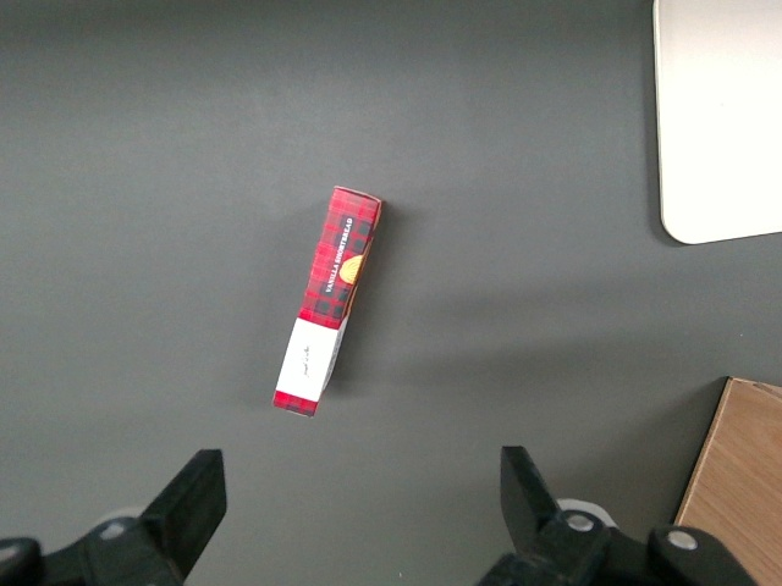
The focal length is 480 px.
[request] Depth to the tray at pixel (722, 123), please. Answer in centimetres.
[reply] 47.5 centimetres
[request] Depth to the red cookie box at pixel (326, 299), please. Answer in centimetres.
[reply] 42.2 centimetres
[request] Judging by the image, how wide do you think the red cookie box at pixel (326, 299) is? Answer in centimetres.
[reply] 4.3 centimetres
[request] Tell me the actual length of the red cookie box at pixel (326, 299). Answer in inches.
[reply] 8.2 inches
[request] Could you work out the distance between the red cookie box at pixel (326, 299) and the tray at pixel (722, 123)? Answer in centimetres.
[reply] 43.3 centimetres
